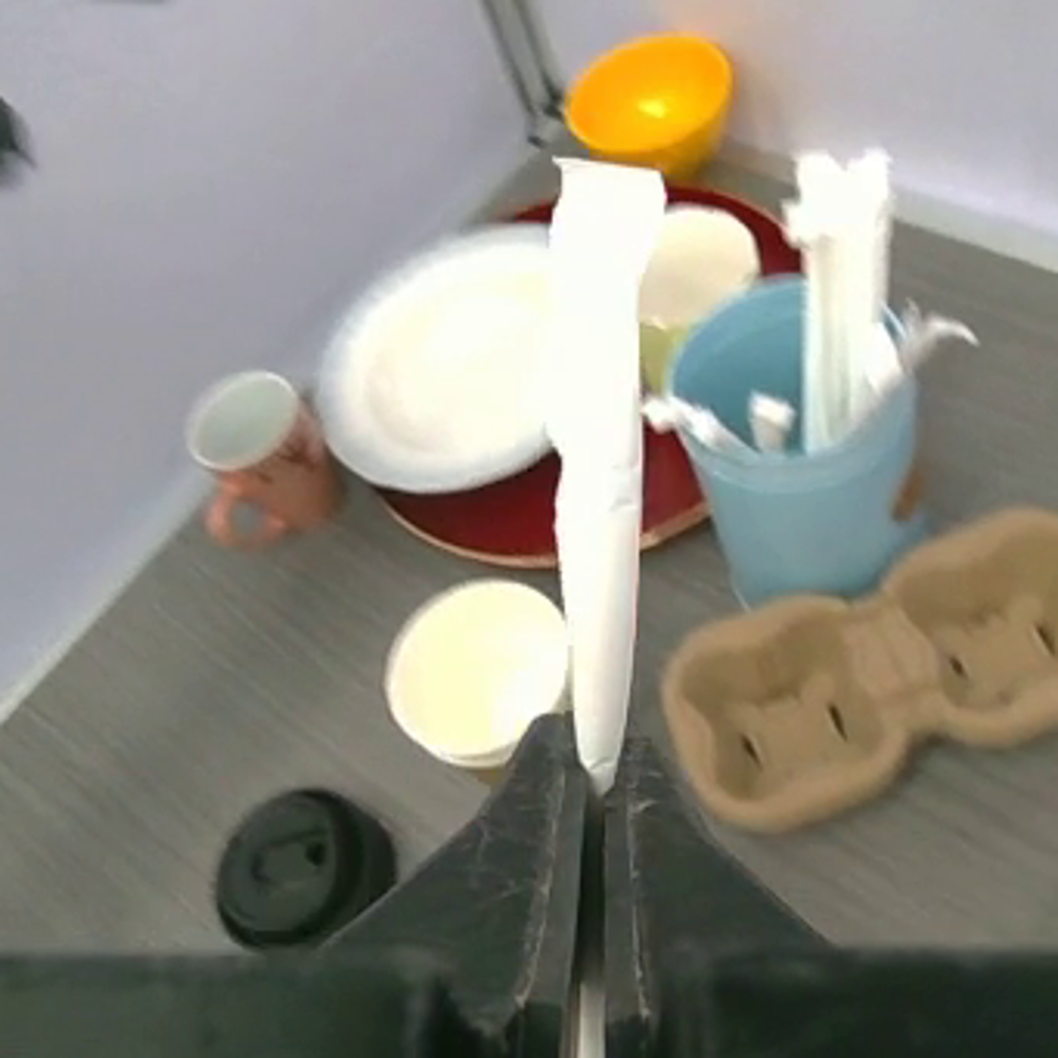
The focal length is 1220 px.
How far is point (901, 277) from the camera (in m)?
0.744
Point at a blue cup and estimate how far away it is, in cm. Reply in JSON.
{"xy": [811, 525], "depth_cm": 54.8}
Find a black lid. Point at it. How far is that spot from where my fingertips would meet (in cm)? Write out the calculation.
Where the fingertips would meet: pixel (596, 766), depth ≈ 14.9 cm
Black lid: pixel (308, 860), depth ≈ 60.1 cm
Ahead = object depth − fingertip depth = 60.1 − 14.9 = 45.2 cm
Right of the fingertips ≈ -15.1 cm
Down from the fingertips ≈ 10.2 cm
Straight-line distance = √(ahead² + right² + down²) = √(45.2² + (-15.1)² + 10.2²) = 48.7 cm
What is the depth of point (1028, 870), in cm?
54.9
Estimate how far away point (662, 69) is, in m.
0.826
